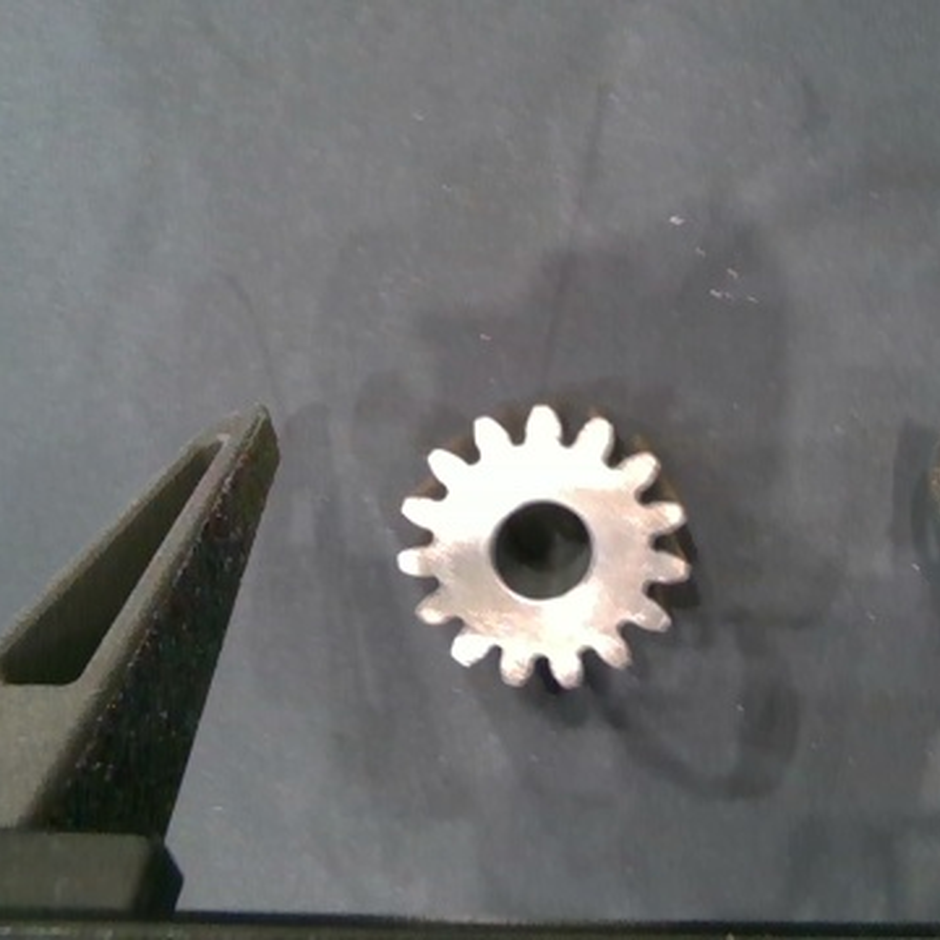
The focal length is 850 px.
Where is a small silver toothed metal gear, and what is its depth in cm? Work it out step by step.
Location: (544, 471)
Opposite edges: (540, 655), (551, 410)
Apparent span = √((551 - 540)² + (655 - 410)²) = 245 px
Real span ≈ 4.0 cm
Distance from the camera = focal length · real span / apparent span = 850 · 4.0 / 245 = 13.9 cm
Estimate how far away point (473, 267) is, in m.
0.14
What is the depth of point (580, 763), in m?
0.15
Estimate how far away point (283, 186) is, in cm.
14.0
